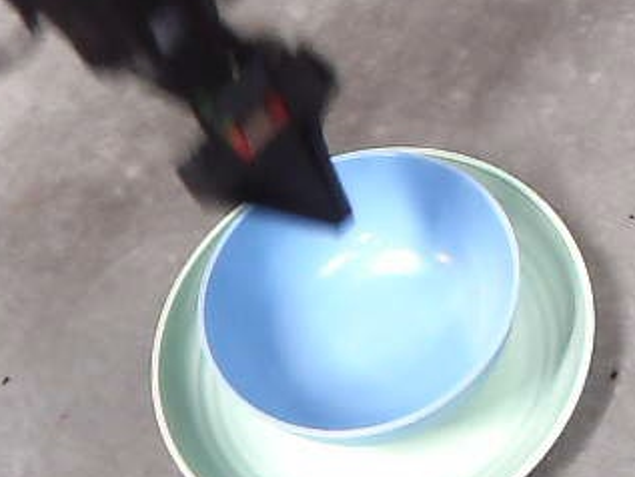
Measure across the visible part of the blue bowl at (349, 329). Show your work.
Physical size ≈ 13.5 cm
Opposite edges: (222, 373), (505, 219)
Size in pixels = √((505 - 222)² + (373 - 219)²) = 322 px
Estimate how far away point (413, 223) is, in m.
0.43
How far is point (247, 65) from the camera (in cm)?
31.0
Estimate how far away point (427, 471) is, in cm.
39.0
